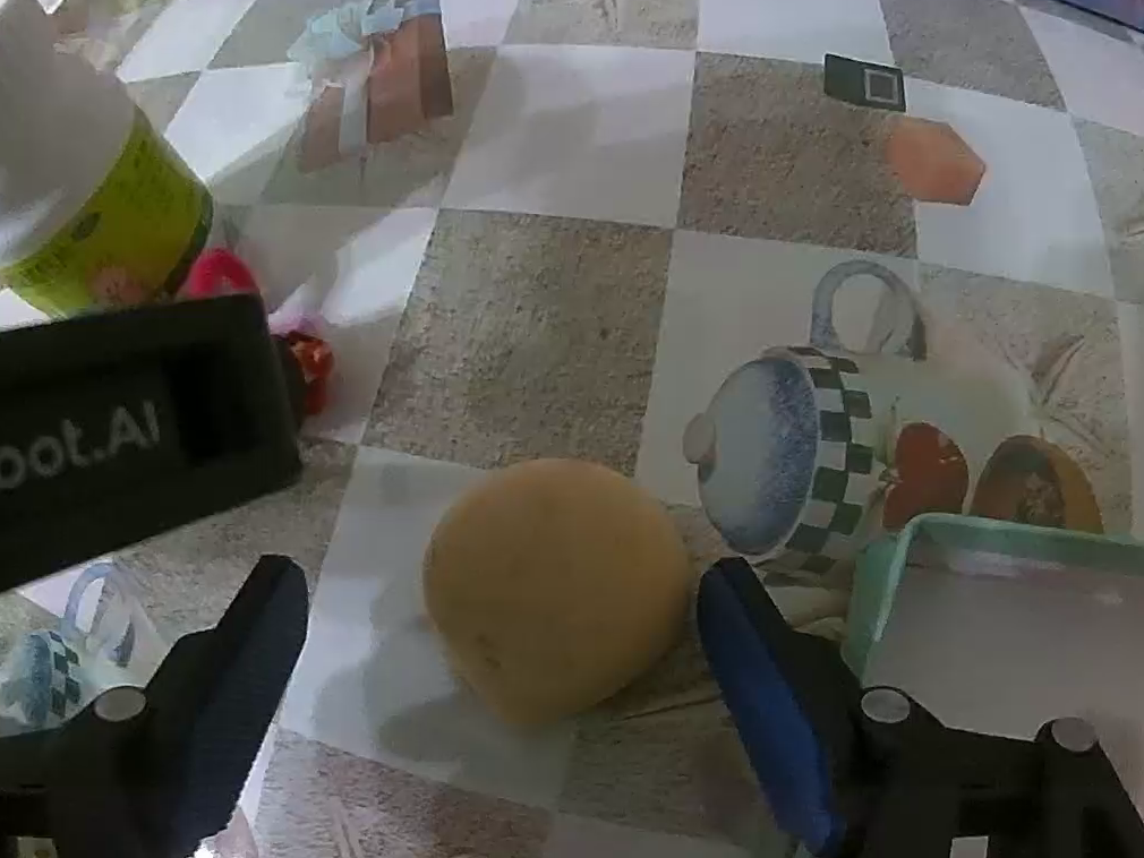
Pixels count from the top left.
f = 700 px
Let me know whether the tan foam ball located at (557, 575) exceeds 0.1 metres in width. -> no
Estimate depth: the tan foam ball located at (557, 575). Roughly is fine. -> approx. 0.12 metres
